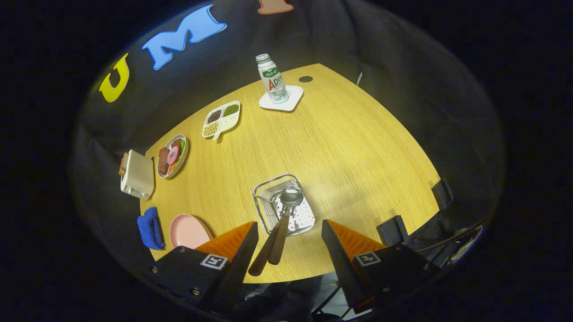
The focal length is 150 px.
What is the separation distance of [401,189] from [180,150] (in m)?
0.697

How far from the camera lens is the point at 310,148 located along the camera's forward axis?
0.343m

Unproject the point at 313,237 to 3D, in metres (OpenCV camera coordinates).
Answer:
(0.046, 0.159, 0.257)

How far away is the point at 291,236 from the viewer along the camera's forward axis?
10.49 inches

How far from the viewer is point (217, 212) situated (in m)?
0.328

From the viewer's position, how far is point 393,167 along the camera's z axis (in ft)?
0.904

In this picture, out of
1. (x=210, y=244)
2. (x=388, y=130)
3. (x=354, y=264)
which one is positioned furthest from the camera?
(x=388, y=130)

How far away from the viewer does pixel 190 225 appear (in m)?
0.314

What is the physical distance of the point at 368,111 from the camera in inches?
13.89

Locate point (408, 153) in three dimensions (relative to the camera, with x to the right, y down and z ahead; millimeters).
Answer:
(293, -38, 277)

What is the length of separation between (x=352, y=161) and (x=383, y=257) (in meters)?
0.273

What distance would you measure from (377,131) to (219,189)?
449mm

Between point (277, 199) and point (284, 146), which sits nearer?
point (277, 199)

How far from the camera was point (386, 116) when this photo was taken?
0.334 meters

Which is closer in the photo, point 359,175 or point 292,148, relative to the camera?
point 359,175

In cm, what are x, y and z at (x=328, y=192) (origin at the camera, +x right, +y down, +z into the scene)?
(7.9, 6.1, 29.0)

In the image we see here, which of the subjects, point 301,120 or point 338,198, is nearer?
point 338,198

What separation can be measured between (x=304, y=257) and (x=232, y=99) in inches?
26.15

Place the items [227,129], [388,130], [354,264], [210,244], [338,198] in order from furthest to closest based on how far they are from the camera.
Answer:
[227,129] > [388,130] > [338,198] > [210,244] > [354,264]

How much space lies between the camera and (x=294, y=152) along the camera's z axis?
1.143ft

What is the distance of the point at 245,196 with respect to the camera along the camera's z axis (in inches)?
13.01

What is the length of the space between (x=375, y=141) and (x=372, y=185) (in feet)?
0.417

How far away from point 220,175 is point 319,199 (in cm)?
26.9
